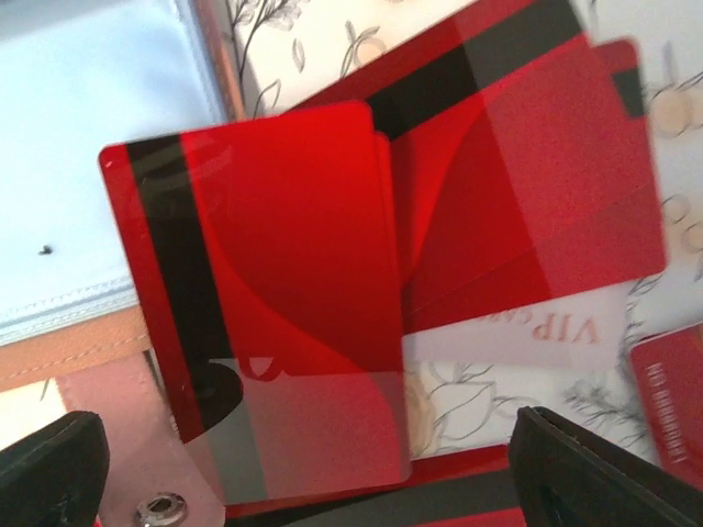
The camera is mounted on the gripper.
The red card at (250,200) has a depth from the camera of 0.095m.
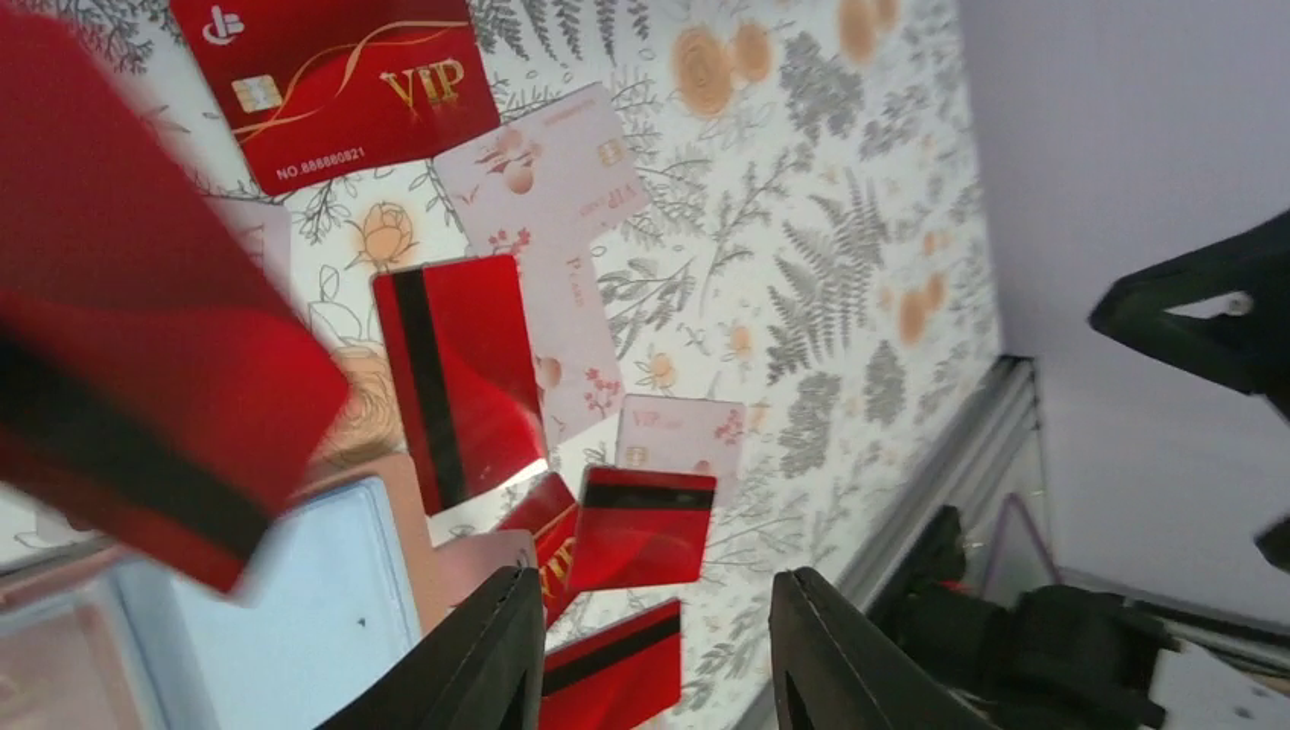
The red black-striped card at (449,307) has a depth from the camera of 0.230m.
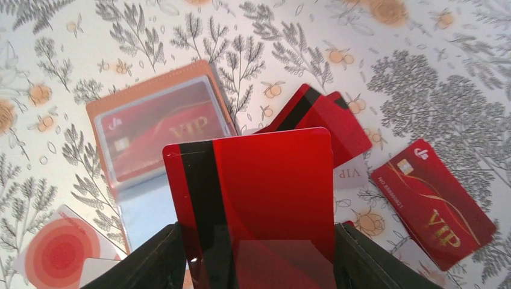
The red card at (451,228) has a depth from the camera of 0.190m.
